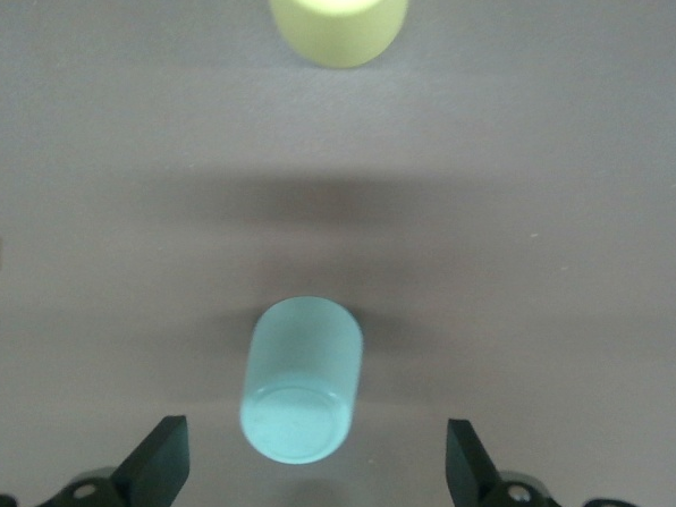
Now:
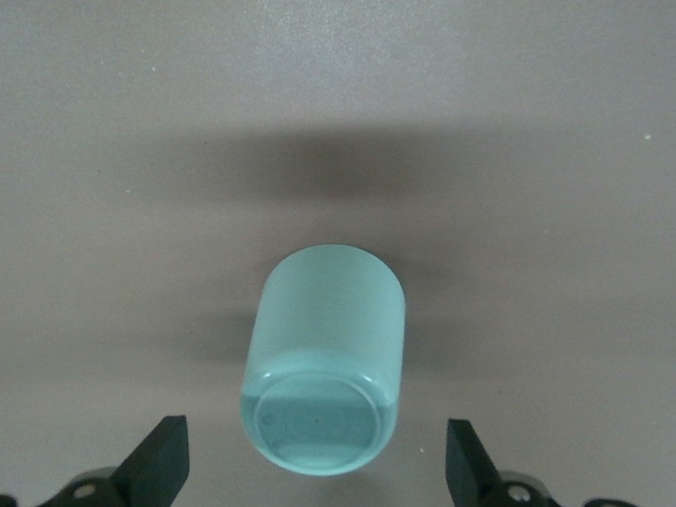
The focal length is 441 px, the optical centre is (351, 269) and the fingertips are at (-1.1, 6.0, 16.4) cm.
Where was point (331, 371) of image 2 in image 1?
[307, 388]
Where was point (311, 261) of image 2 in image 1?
[296, 307]
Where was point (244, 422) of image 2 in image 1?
[243, 424]
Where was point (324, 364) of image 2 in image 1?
[303, 383]
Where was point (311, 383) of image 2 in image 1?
[293, 396]
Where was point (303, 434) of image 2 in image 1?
[284, 433]
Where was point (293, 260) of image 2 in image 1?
[282, 305]
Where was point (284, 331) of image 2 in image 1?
[274, 357]
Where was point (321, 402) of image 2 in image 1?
[299, 410]
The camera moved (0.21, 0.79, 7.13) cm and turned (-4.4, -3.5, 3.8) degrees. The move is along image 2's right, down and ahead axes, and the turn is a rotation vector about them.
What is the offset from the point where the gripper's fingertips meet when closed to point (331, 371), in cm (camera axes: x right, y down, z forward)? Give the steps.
In image 1: (307, 388)
Lens distortion: small
Corrected for the turn = (307, 388) rotated by (4.4, 3.5, -3.8) degrees = (341, 354)
Parallax in y = 354 - 371 = -17 px
Pixels from centre = 354 - 269 = 85 px
Depth = (focal length · move down - pixels from centre · move ahead) / parallax = (441 · 0.79 - 85 · 7.13) / (-17) = (348.39 - 606.05) / (-17) = -257.66 / (-17) = 15.2 cm
Right of the camera = (x - centre x) · depth / focal length = (331 - 351) · 15.2 / 441 = -0.7 cm
Down from the camera = (y - centre y) · depth / focal length = (371 - 269) · 15.2 / 441 = 3.5 cm
From the fingertips = (right, down, depth) - fingertips = (-0.7, 3.5, 15.2) - (-1.1, 6.0, 16.4) = (0.4, -2.5, -1.2) cm
Is that point where the fingertips would close? no
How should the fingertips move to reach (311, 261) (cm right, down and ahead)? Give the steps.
In image 1: (296, 307)
Lens distortion: small
Corrected for the turn = (296, 307) rotated by (4.4, 3.5, -3.8) degrees = (325, 276)
Parallax in y = 276 - 261 = 15 px
Pixels from centre = 276 - 269 = 7 px
Depth = (focal length · move down - pixels from centre · move ahead) / parallax = (441 · 0.79 - 7 · 7.13) / 15 = (348.39 - 49.91) / 15 = 298.48 / 15 = 19.9 cm
Right of the camera = (x - centre x) · depth / focal length = (311 - 351) · 19.9 / 441 = -1.8 cm
Down from the camera = (y - centre y) · depth / focal length = (261 - 269) · 19.9 / 441 = -0.4 cm
From the fingertips = (right, down, depth) - fingertips = (-1.8, -0.4, 19.9) - (-1.1, 6.0, 16.4) = (-0.7, -6.4, 3.5) cm
Is that point where the fingertips would close? no
